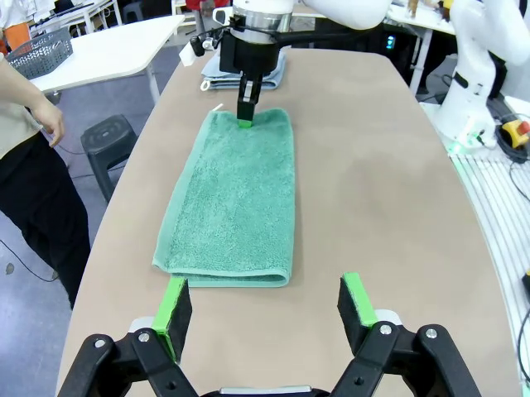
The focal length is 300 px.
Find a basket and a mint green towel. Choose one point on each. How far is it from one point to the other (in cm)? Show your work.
Basket: pixel (37, 51), depth ≈ 88.0 cm
Mint green towel: pixel (236, 199), depth ≈ 43.3 cm
Offset across the image ≈ 110.8 cm
Depth offset = 88.0 - 43.3 = 44.7 cm
Straight-line distance = √(offset across the image² + depth offset²) = √(110.8² + 44.7²) = 119.5 cm
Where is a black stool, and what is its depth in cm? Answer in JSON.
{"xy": [112, 136], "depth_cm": 131.2}
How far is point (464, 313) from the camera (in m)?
0.312
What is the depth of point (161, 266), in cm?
35.9
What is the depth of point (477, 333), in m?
0.291
